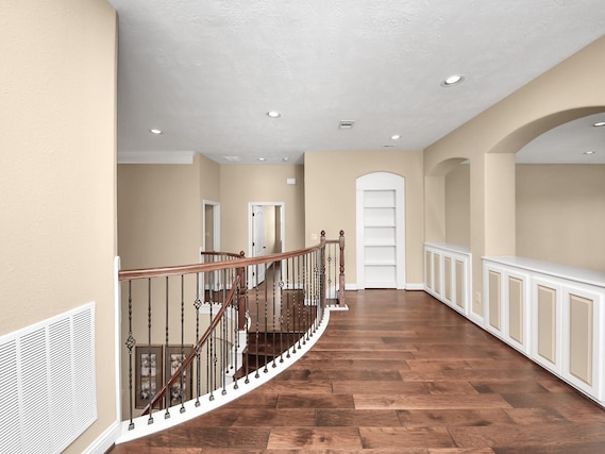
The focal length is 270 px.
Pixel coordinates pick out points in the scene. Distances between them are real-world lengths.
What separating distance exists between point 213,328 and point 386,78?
9.97 ft

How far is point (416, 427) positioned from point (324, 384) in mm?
729

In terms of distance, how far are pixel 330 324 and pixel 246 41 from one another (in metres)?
3.14

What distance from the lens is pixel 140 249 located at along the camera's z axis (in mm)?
5453

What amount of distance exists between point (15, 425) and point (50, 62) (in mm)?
1595

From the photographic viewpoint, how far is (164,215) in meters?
5.48

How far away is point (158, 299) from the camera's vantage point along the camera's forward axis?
533cm

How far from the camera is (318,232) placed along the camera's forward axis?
17.2ft

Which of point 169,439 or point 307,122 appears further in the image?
point 307,122

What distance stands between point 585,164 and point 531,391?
6316 millimetres

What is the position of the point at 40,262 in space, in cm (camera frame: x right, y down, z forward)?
(-119, 16, 127)

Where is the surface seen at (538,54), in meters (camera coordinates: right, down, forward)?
(1.91, -1.39, 2.11)

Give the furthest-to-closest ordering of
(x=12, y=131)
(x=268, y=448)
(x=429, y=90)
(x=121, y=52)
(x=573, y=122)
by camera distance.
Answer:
(x=573, y=122), (x=429, y=90), (x=121, y=52), (x=268, y=448), (x=12, y=131)

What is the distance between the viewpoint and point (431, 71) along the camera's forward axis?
2.38 m

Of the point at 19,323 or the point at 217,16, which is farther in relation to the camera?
the point at 217,16

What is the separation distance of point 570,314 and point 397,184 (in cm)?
346

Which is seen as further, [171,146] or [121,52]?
[171,146]

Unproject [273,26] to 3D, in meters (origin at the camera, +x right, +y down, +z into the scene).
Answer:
(-0.19, -1.37, 1.85)

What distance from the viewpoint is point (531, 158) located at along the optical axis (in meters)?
5.36

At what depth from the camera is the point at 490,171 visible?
323 cm

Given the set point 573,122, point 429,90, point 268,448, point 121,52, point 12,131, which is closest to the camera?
point 12,131

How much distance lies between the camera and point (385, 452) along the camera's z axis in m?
1.55

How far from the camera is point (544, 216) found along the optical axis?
5761 mm
